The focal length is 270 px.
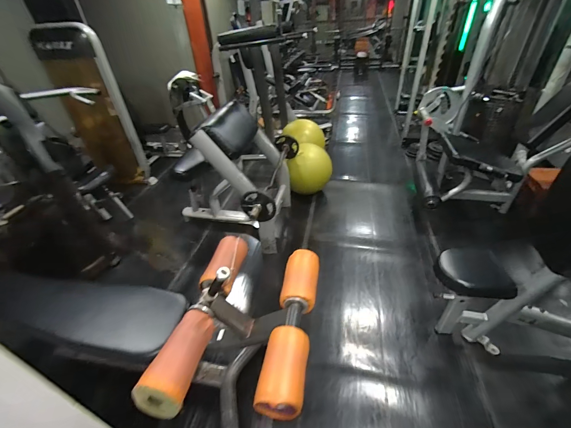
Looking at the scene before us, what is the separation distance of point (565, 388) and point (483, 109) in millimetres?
1927

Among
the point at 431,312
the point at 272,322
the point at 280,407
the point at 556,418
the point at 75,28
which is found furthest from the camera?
the point at 75,28

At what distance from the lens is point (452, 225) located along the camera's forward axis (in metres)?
2.148

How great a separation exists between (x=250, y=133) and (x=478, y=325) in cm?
178.6

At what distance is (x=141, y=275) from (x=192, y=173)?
827 mm

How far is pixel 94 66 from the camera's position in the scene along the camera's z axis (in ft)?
7.053

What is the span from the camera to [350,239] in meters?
2.204

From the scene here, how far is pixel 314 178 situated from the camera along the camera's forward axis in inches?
96.31

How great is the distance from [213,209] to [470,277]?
1750 millimetres

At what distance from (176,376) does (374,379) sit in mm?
987

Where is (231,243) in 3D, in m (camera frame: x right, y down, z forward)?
(-0.218, 0.119, 1.084)

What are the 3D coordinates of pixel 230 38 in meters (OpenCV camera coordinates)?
(-0.448, -1.432, 2.214)

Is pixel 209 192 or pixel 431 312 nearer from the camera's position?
pixel 431 312

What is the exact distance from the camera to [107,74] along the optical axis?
222.2 cm

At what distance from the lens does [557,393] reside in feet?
3.858

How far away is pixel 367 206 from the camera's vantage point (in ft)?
7.716

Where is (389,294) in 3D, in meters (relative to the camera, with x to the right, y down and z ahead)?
(0.649, 0.507, 1.697)

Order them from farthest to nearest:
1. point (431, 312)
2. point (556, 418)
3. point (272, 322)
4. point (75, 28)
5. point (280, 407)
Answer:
1. point (75, 28)
2. point (431, 312)
3. point (556, 418)
4. point (272, 322)
5. point (280, 407)

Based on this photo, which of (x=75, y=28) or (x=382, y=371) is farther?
(x=75, y=28)

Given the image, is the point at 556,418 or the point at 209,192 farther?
the point at 209,192

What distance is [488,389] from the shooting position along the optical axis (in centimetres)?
127.8

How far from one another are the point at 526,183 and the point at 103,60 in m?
3.396

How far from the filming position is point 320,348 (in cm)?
148.1
